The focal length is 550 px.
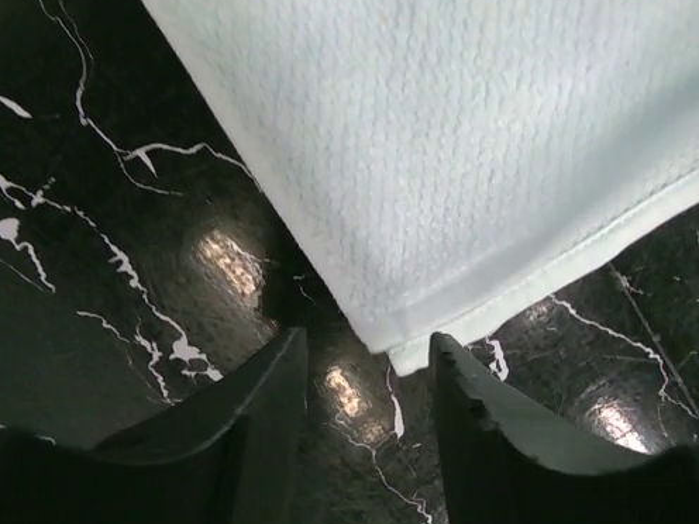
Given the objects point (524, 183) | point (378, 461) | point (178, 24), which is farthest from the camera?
point (378, 461)

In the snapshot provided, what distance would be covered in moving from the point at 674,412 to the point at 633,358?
0.033 metres

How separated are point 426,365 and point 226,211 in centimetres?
9.0

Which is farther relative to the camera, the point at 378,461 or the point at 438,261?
the point at 378,461

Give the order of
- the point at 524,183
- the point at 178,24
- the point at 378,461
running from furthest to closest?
the point at 378,461 → the point at 524,183 → the point at 178,24

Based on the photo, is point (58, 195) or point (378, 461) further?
point (378, 461)

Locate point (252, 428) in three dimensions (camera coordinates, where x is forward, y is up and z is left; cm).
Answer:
(8.7, -2.7, 1.5)

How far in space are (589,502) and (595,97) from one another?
16.7cm

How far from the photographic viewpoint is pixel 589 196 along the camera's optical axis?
191mm

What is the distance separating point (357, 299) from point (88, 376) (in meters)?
0.102

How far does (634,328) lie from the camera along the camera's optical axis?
206mm

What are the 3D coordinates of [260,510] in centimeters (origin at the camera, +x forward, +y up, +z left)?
(9.2, -4.2, 1.5)

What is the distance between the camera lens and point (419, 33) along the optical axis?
6.81 inches

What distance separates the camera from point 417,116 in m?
0.181

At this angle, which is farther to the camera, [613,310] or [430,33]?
[613,310]

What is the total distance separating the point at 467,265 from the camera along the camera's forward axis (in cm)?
19.3

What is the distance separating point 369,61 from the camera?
0.575ft

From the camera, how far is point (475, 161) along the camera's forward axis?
18.5cm

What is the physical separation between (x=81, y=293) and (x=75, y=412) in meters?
0.046

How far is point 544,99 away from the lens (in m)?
0.179

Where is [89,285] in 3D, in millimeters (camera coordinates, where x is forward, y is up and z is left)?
(192, -8, 89)

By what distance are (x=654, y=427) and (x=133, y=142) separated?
0.225m

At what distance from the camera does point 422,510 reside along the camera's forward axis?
0.222m
